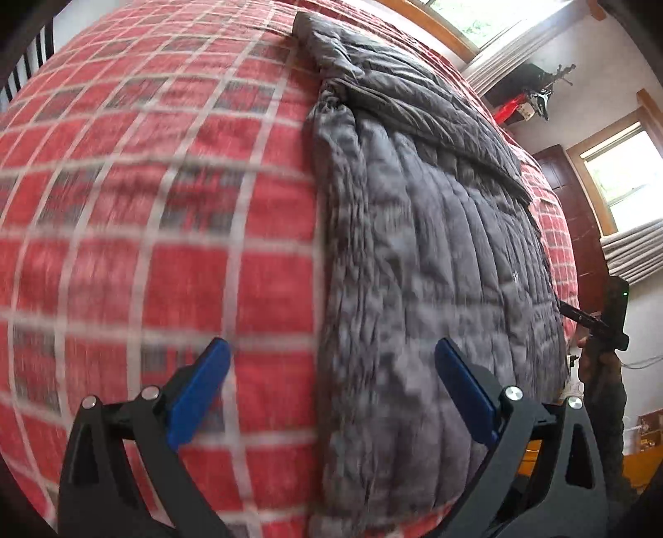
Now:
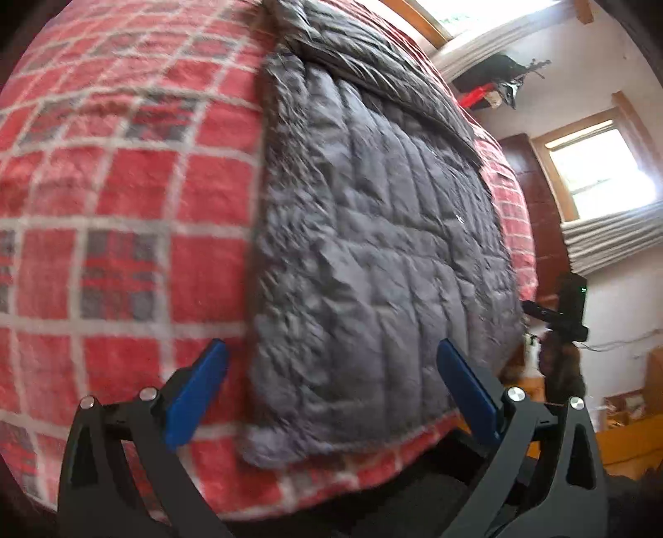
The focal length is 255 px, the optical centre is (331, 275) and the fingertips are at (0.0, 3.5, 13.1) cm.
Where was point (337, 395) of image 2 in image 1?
[397, 484]
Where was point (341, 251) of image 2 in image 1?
[410, 355]
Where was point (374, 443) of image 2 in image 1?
[422, 511]
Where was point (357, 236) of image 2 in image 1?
[424, 332]
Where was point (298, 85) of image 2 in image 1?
[353, 148]
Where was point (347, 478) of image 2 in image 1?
[395, 535]
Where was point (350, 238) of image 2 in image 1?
[418, 337]
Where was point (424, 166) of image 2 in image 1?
[483, 227]
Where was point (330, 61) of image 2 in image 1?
[381, 109]
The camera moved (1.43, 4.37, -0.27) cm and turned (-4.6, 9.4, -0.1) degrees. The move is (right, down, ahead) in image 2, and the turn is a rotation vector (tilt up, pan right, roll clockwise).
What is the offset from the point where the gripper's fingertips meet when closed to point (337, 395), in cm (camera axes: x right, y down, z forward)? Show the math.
Same point in image 1: (397, 484)
Lens distortion: too large to triangulate
Depth by eye ≈ 10.9 cm
Right of the camera ≈ 0.3 cm
Down from the camera ≈ 5.6 cm
Offset = (right, down, depth) - fingertips = (0.3, 5.6, 10.9) - (0.0, 3.5, 13.1) = (0.3, 2.1, -2.2) cm
Between the fingers? maybe
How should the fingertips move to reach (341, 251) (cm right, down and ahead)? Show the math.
Same point in image 1: (410, 355)
Lens distortion: small
Corrected for the turn = (410, 355) rotated by (4.6, -9.4, 0.1) degrees = (365, 331)
Shift in y = 331 - 251 = 80 px
Pixels from centre = 331 - 275 = 56 px
Depth = (focal length × move down - pixels from centre × move ahead) / shift = (255 × 4.37 - 56 × (-0.27)) / 80 = (1114.35 - (-15.12)) / 80 = 1129.47 / 80 = 14.1 cm
Right of the camera = (x - centre x) × depth / focal length = (341 - 331) × 14.1 / 255 = 0.6 cm
Down from the camera = (y - centre y) × depth / focal length = (251 - 275) × 14.1 / 255 = -1.3 cm
Offset = (right, down, depth) - fingertips = (0.6, -1.3, 14.1) - (0.0, 3.5, 13.1) = (0.6, -4.8, 1.0) cm
Between the fingers? no
